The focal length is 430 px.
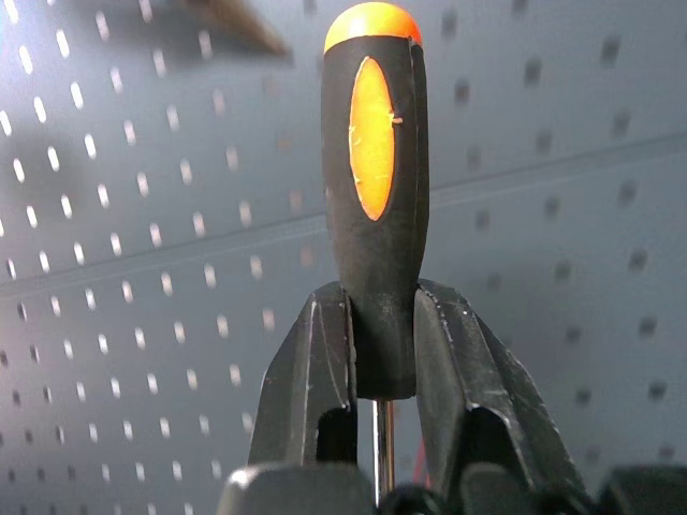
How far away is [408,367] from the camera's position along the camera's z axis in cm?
9.1

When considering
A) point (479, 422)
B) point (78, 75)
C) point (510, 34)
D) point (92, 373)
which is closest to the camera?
point (479, 422)

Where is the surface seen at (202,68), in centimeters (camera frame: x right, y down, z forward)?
(-5.7, -7.8, 17.1)

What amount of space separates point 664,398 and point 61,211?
269mm

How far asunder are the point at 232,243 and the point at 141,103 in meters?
0.072

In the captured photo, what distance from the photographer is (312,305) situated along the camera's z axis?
3.33 inches

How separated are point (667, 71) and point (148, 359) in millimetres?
239

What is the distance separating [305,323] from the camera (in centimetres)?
7.9

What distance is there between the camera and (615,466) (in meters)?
0.158

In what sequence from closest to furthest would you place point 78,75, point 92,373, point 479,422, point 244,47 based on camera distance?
point 479,422
point 244,47
point 78,75
point 92,373

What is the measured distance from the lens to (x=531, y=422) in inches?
2.44

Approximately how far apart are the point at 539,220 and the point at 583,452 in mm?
91

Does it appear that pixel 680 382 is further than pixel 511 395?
Yes

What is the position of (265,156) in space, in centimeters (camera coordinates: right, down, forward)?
(-3.1, -4.2, 17.2)

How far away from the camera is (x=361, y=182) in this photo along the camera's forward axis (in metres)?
0.085

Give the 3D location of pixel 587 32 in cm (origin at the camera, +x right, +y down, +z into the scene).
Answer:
(8.0, -7.5, 13.7)

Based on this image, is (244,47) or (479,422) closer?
(479,422)

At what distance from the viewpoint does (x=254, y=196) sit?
0.177 m

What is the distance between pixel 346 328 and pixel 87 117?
0.589 feet

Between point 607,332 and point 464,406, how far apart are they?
0.117 metres

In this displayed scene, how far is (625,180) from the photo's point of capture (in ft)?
0.465

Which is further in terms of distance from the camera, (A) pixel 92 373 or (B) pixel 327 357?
(A) pixel 92 373

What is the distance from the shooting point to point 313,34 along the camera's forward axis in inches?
6.22
